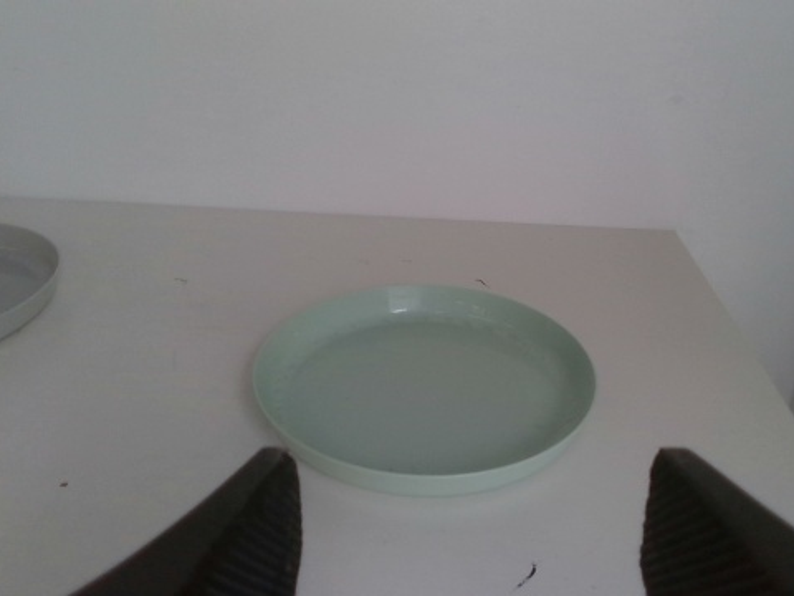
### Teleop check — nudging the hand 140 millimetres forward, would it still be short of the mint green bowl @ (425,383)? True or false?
true

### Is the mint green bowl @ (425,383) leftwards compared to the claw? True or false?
true

